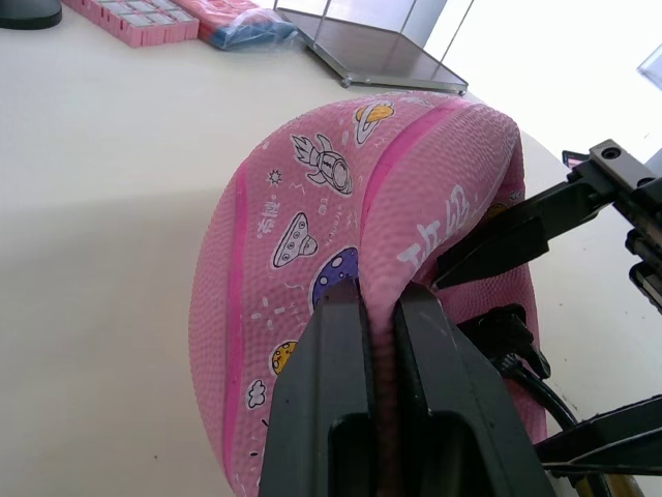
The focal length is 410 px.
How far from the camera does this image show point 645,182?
0.150 metres

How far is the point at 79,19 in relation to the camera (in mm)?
384

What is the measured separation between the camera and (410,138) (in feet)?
0.319

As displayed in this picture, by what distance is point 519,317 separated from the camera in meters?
0.185

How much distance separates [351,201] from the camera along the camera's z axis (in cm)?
11.0

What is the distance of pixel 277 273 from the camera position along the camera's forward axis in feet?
0.411

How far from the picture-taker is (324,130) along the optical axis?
0.125 meters

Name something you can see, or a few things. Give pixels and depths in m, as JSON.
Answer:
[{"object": "pink cap", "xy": [342, 249], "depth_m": 0.112}]

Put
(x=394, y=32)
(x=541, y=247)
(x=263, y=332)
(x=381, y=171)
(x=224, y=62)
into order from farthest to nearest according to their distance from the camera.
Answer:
(x=394, y=32) → (x=224, y=62) → (x=541, y=247) → (x=263, y=332) → (x=381, y=171)

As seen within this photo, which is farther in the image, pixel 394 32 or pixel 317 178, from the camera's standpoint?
pixel 394 32

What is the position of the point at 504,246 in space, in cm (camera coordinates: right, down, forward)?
(7.0, 0.0, 16.7)

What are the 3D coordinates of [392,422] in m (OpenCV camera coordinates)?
(0.010, 0.030, 0.069)

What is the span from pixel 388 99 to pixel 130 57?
1.135 ft

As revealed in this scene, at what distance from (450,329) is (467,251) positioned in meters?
0.104

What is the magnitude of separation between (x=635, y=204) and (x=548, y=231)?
31mm

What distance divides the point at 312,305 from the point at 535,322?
13.2 centimetres

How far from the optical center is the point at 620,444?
0.126 meters

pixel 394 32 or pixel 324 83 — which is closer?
pixel 324 83
